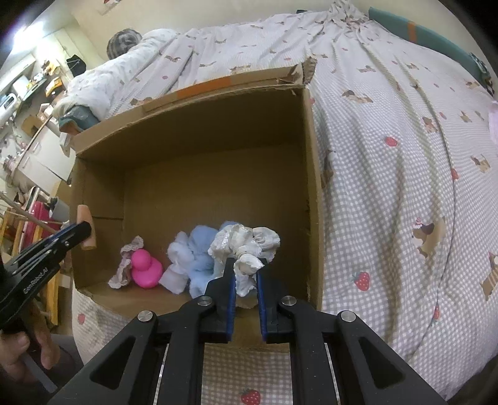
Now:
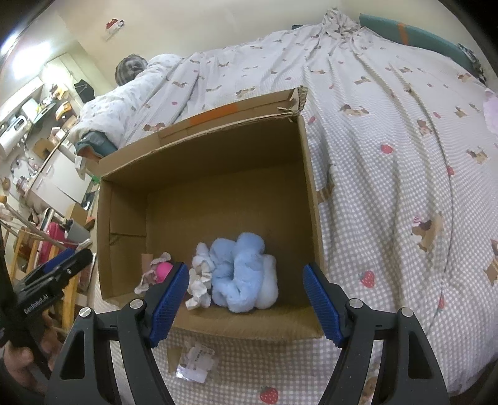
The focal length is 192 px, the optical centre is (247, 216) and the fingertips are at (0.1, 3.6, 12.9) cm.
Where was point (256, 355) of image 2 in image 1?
[238, 356]
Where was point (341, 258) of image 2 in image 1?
[335, 256]
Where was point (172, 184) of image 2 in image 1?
[152, 161]
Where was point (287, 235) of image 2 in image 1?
[277, 226]
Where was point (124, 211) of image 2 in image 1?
[98, 191]
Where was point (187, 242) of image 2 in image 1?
[165, 227]
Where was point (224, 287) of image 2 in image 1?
[203, 282]
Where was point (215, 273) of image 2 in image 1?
[193, 264]
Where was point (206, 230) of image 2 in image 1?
[186, 215]
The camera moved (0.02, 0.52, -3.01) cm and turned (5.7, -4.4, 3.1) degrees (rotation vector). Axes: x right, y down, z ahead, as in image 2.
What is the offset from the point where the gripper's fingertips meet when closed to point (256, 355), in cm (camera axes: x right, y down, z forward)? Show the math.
Match in image 1: (238, 356)
Lens distortion: significant, but it mostly cancels in the depth
Corrected for the turn = (238, 356) rotated by (-5.7, 4.4, -3.1) degrees = (261, 388)
Parallax in y = 388 - 355 = 33 px
Pixels from centre = 388 - 216 = 172 px
Depth = (focal length · move down - pixels from centre · move ahead) / parallax = (192 · 0.52 - 172 · (-3.01)) / 33 = (99.84 - (-517.72)) / 33 = 617.56 / 33 = 18.7 cm
Right of the camera ≈ 1.1 cm
Down from the camera ≈ 16.8 cm
From the fingertips = (right, down, depth) - fingertips = (1.1, 16.8, 18.7) - (0.1, 3.6, 12.9) = (1.0, 13.2, 5.8) cm
If I closed now, would that point be between the fingertips? no
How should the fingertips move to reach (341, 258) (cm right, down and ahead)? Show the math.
Match in image 1: (335, 256)
Lens distortion: too large to triangulate
Depth by eye ≈ 20.7 cm
Right of the camera ≈ 11.3 cm
Down from the camera ≈ 5.0 cm
From the fingertips = (right, down, depth) - fingertips = (11.3, 5.0, 20.7) - (0.1, 3.6, 12.9) = (11.2, 1.4, 7.8) cm
If I closed now, would that point be between the fingertips? no
